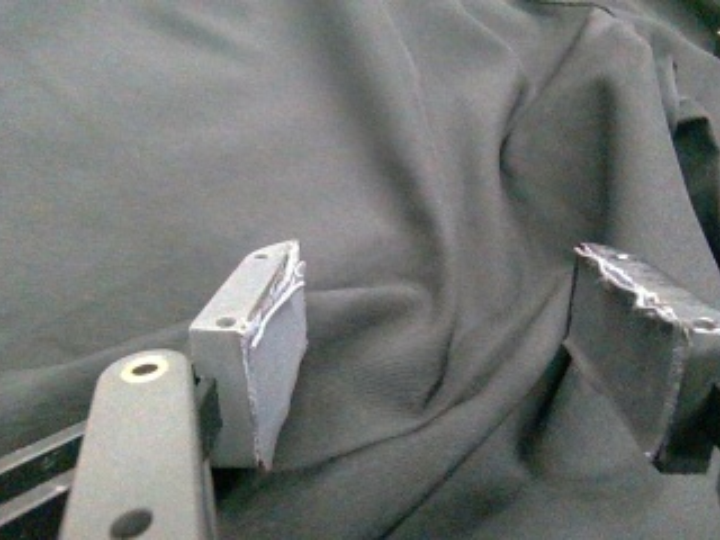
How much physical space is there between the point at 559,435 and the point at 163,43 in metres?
0.16

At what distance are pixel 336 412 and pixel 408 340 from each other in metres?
0.03

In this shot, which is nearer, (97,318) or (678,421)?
(678,421)

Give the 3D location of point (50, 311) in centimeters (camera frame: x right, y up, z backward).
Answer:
(-6.9, -0.9, -11.2)

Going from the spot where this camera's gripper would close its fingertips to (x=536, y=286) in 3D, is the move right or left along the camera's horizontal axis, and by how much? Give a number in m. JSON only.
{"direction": "right", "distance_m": 0.038}

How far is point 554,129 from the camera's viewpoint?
0.18 meters

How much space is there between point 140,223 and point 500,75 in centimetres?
14.0

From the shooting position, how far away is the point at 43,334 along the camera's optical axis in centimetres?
11.1

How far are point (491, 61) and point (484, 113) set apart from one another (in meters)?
0.03

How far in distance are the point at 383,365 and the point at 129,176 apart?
0.08 metres

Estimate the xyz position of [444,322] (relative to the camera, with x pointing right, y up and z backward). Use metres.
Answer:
(0.024, -0.015, -0.134)

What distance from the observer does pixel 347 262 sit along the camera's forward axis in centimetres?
13.4

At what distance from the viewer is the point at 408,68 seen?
17.1 centimetres

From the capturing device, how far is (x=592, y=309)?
0.305ft

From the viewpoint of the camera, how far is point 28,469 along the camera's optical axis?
0.06 m

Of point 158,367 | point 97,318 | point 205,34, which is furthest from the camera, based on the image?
point 205,34

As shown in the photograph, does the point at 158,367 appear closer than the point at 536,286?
Yes

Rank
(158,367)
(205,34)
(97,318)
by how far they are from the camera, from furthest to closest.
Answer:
1. (205,34)
2. (97,318)
3. (158,367)

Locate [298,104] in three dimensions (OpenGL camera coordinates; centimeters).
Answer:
(-1.9, 5.1, -15.2)

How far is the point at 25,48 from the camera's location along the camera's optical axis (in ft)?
0.45

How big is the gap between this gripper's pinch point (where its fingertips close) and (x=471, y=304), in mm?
33

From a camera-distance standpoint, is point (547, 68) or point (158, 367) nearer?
point (158, 367)

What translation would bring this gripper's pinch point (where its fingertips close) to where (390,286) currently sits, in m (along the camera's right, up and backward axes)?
(-0.008, 0.002, -0.023)

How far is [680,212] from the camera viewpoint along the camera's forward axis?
163 millimetres

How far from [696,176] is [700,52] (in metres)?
0.07

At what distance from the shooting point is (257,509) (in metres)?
0.09

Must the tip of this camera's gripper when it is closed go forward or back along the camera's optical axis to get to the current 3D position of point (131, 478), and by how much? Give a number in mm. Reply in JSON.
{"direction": "back", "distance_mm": 60}
